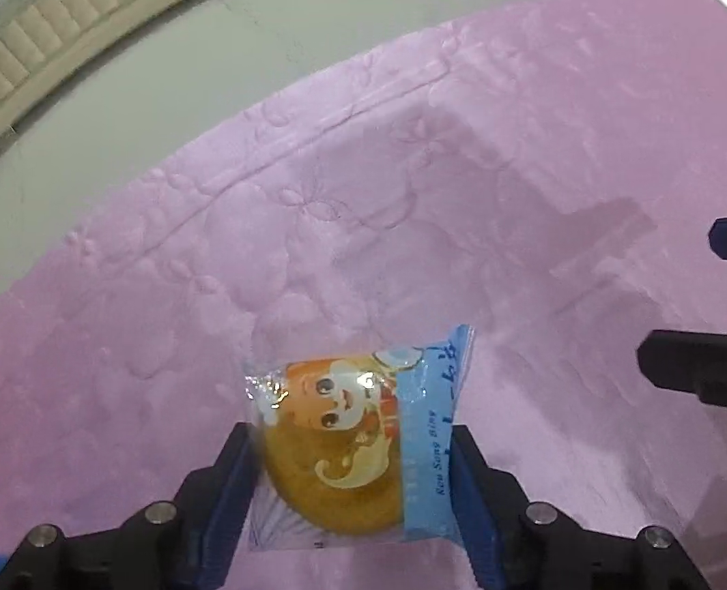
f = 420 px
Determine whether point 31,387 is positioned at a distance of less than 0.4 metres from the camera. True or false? True
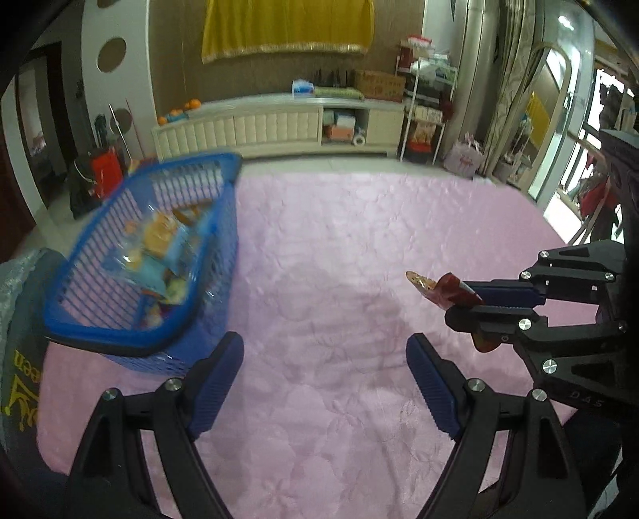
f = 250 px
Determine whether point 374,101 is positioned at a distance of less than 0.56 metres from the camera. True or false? False
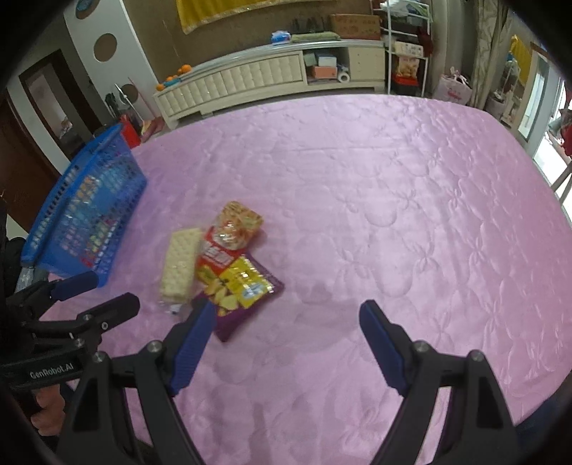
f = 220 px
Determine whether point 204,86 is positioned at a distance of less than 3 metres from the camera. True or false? True
